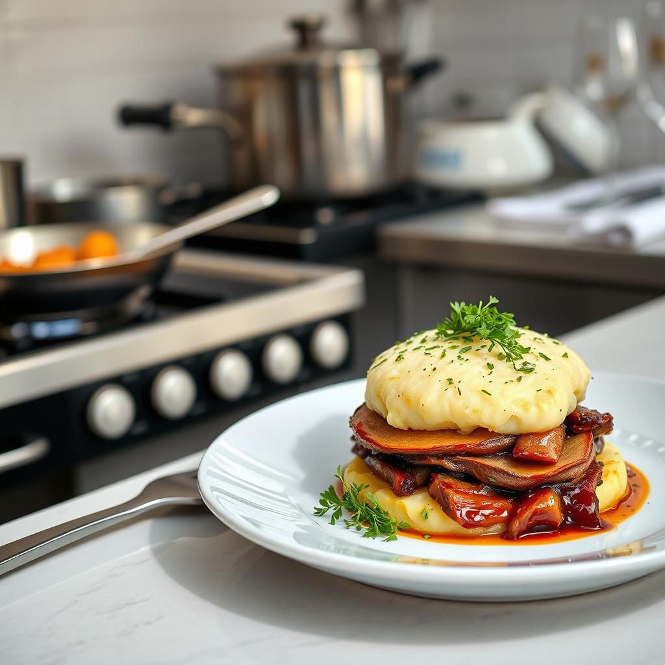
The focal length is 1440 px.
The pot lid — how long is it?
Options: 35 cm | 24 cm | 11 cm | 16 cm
24 cm
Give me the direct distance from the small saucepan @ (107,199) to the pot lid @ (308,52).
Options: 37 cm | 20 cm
37 cm
